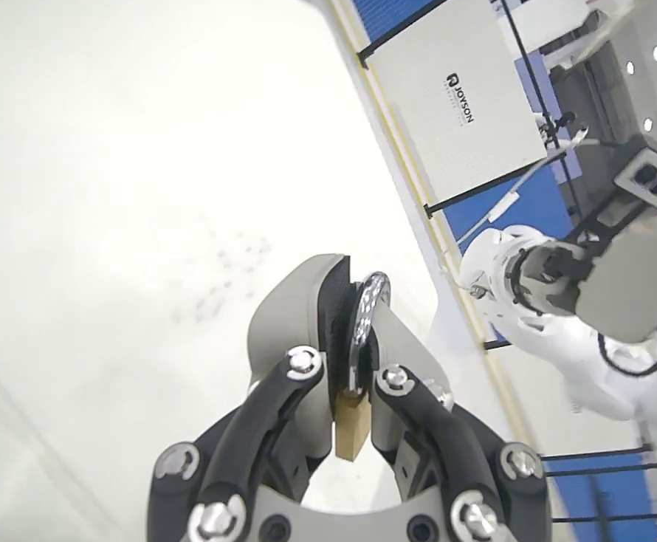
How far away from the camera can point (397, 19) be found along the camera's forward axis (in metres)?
2.844

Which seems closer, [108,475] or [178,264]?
[108,475]

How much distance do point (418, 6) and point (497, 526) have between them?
3.482 meters

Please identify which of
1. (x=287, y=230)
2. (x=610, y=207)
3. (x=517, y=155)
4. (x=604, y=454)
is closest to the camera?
(x=610, y=207)

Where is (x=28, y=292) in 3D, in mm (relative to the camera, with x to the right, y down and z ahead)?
(-145, 10, 173)

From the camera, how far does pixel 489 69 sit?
8.670 feet

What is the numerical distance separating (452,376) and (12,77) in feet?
9.645

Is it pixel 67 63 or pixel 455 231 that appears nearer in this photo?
pixel 67 63

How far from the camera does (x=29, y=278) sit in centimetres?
17.6

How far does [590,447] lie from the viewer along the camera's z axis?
11.532 feet

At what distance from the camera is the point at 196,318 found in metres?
0.246

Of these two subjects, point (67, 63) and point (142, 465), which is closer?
point (142, 465)

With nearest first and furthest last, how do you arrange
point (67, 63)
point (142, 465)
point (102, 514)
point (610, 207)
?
point (102, 514) < point (142, 465) < point (67, 63) < point (610, 207)

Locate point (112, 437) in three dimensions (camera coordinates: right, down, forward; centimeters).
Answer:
(-11.4, 8.7, 18.4)

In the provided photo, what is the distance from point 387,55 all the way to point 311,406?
3.479 meters

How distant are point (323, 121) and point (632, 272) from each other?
1.392 ft

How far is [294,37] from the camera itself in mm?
502

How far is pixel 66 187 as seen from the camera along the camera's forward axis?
0.662 ft

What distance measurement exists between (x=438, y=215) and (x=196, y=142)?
128.34 inches

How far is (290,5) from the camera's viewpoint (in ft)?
1.700

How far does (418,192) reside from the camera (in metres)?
3.315

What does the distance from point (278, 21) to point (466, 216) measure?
3036 mm

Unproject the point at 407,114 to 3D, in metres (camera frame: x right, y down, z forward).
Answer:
(0.696, -1.377, 3.090)
